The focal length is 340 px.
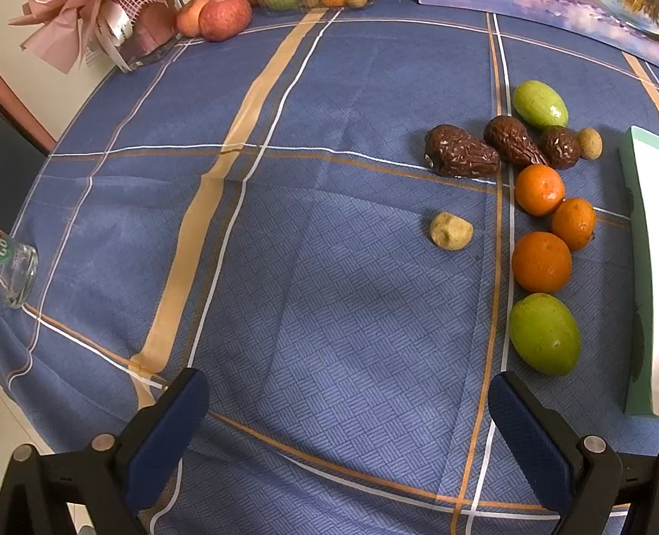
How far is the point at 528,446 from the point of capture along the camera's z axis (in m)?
0.071

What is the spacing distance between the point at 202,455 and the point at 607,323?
0.904 feet

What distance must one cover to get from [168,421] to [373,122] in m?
0.247

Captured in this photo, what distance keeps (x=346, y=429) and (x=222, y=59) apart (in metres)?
0.411

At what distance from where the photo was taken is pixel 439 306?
0.189 m

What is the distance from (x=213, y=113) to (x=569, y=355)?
0.353 m

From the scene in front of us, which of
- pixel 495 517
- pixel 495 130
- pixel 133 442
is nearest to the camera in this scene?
pixel 133 442

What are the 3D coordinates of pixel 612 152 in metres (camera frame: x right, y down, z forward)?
(0.240, -0.100, 0.197)

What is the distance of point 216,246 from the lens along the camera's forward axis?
0.236 metres

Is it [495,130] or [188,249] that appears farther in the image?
[188,249]

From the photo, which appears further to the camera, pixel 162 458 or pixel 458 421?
pixel 458 421

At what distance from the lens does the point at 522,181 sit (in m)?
0.186

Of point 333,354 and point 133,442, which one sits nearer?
point 133,442

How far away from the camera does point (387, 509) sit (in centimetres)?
15.0

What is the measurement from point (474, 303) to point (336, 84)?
225 mm

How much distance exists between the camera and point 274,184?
245 millimetres

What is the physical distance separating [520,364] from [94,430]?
1.037ft

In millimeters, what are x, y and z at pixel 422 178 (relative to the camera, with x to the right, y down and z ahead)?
(65, -62, 223)

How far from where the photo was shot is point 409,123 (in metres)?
0.243

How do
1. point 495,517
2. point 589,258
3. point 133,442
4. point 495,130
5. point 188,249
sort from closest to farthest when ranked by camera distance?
point 133,442 → point 495,517 → point 589,258 → point 495,130 → point 188,249

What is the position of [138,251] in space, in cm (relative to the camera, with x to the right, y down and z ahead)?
(-16.2, -1.4, 25.2)

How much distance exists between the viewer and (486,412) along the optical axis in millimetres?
161

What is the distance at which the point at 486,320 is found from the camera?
0.180 meters
